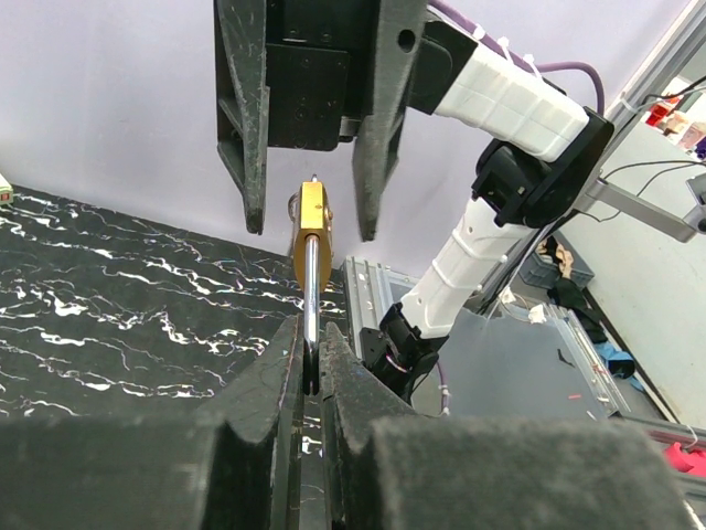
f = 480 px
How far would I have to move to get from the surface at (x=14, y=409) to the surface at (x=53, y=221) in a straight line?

About 33.6 cm, straight-line.

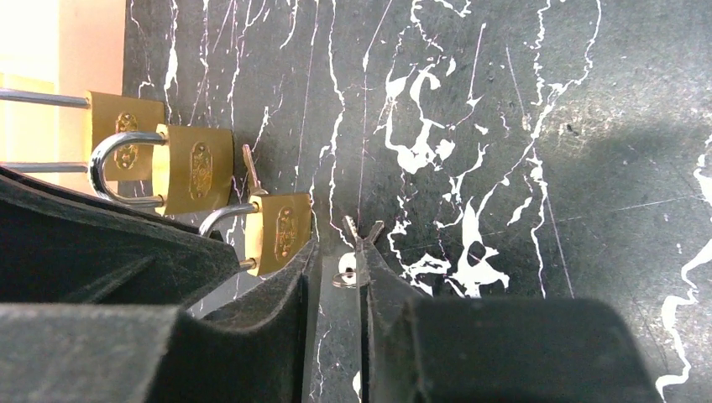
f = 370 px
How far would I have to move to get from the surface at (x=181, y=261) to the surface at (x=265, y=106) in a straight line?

About 10.1 cm, straight-line.

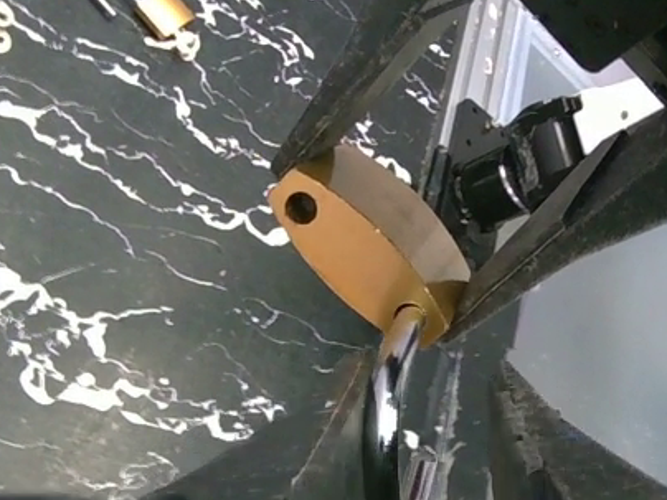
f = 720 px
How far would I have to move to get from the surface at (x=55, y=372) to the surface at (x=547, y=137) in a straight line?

About 35.8 cm, straight-line.

